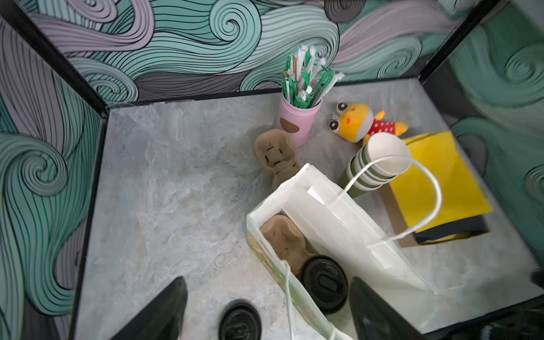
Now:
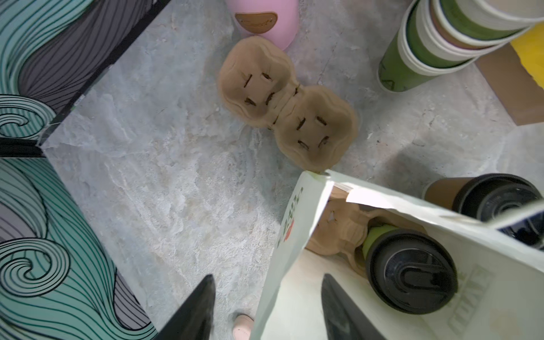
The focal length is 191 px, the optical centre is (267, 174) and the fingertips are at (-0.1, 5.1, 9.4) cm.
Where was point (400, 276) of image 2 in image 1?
[317, 278]
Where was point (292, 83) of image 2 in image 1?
[293, 160]
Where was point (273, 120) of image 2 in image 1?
[276, 171]
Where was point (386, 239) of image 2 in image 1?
[315, 257]
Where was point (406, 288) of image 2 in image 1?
[319, 286]
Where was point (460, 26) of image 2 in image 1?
[370, 169]
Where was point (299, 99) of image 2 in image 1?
[294, 169]
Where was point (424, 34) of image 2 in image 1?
[357, 168]
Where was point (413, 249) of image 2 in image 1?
[328, 264]
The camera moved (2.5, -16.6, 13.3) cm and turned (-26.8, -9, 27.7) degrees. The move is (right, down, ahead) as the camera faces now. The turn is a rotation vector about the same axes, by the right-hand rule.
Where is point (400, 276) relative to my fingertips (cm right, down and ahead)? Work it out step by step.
In image 1: (317, 278)
Lens distortion: small
With the camera's turn undone = (317, 278) rotated by (26.8, 9, -27.7) degrees = (365, 146)
Disparity in y = 146 − 276 = -130 px
Pixels from centre = 146 − 174 = -28 px
Depth = (focal length × move down − pixels from centre × move ahead) ÷ disparity = (191 × (-16.6) − (-28) × 13.3) ÷ (-130) = (-3170.6 − (-372.4)) ÷ (-130) = -2798.2 ÷ (-130) = 21.5 cm
Right of the camera ≈ 15.0 cm
Down from the camera ≈ 10.7 cm
From the fingertips = (right, down, depth) − fingertips = (15.0, 10.7, 21.5) − (-0.1, 5.1, 9.4) = (15.1, 5.6, 12.1) cm
Between the fingers? no
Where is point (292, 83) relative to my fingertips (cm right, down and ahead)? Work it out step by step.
In image 1: (293, 160)
Lens distortion: small, but non-square pixels can throw off triangulation
Depth ≈ 28.1 cm
Right of the camera ≈ 3.6 cm
Down from the camera ≈ -12.7 cm
From the fingertips = (right, down, depth) − fingertips = (3.6, -12.7, 28.1) − (-0.1, 5.1, 9.4) = (3.7, -17.8, 18.7) cm
Between the fingers? no
